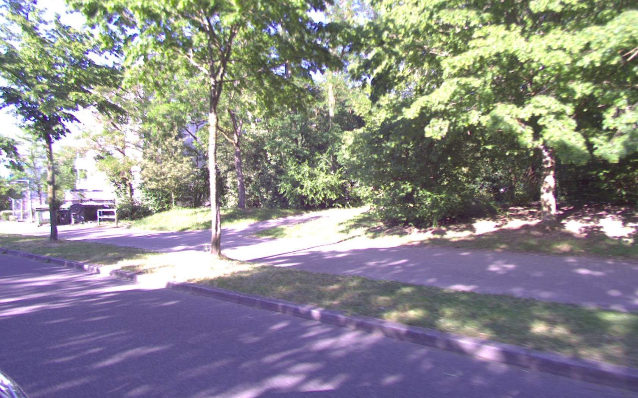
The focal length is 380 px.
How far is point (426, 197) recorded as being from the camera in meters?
12.8

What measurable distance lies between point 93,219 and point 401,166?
75.7 ft

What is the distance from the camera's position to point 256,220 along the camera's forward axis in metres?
19.4

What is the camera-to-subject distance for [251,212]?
21.1 m

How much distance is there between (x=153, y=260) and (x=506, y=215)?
11119mm

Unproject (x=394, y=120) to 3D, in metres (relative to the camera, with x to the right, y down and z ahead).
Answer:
(2.68, -2.69, 13.46)

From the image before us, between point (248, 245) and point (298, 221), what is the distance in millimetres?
6326

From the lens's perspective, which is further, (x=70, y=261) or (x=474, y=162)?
(x=474, y=162)

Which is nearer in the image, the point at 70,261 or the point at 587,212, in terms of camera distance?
the point at 70,261

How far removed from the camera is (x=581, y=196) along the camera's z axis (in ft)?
53.2

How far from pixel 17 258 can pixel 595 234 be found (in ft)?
55.8

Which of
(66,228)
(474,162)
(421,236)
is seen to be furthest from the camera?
(66,228)

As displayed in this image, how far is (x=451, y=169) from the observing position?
1318 cm

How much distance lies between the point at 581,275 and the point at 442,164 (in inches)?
264

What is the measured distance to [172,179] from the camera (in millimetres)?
23815

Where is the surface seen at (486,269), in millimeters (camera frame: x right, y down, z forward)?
(3218, 1317, 7345)

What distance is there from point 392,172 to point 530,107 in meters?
5.56

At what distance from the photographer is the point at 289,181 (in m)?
22.4

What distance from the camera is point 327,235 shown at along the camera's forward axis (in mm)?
13998

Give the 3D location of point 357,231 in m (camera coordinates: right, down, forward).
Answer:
(1.45, 1.18, 14.21)

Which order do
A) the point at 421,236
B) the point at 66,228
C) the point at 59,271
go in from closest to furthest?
the point at 59,271 → the point at 421,236 → the point at 66,228

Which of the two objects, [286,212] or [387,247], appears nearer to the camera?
[387,247]

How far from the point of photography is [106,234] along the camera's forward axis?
18779mm
